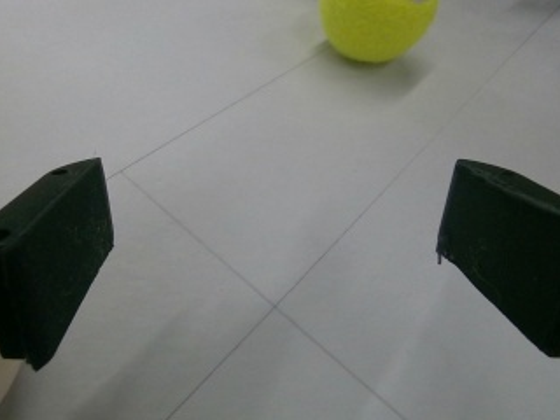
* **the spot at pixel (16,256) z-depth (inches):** 2.3
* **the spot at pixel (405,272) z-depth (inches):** 6.0
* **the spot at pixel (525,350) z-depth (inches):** 5.5
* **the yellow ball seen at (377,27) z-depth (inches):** 8.2
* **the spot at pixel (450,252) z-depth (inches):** 3.8
